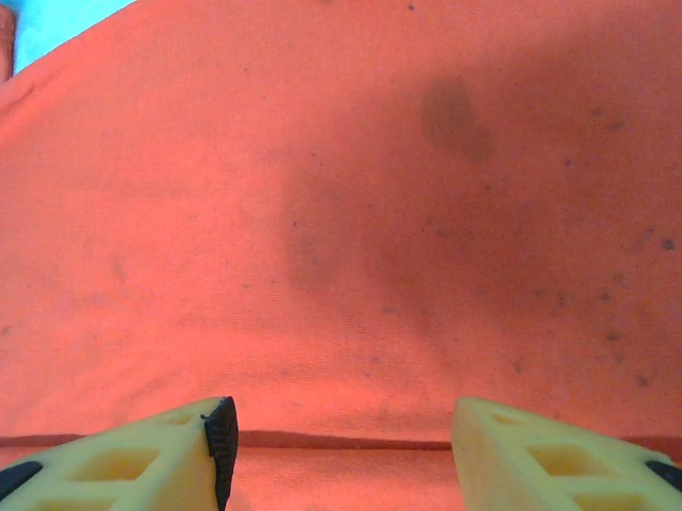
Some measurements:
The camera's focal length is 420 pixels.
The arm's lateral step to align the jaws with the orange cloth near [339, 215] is 0.1 cm left.
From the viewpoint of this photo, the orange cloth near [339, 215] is 15.5 cm away.
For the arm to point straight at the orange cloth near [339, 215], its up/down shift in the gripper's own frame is 2.0 cm up.
